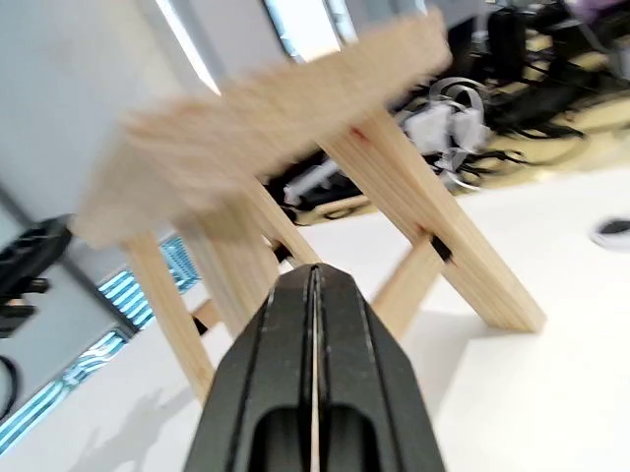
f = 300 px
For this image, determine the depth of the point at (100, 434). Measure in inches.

Depth: 15.7 in.

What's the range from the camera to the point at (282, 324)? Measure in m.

The camera is 0.066 m from the point at (282, 324).

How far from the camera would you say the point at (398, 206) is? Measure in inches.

Roughly 7.2 in.

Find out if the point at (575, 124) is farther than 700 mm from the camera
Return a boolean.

false

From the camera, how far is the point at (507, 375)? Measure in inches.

8.0 in or so.

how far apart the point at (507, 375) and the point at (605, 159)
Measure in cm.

approx 32.1 cm

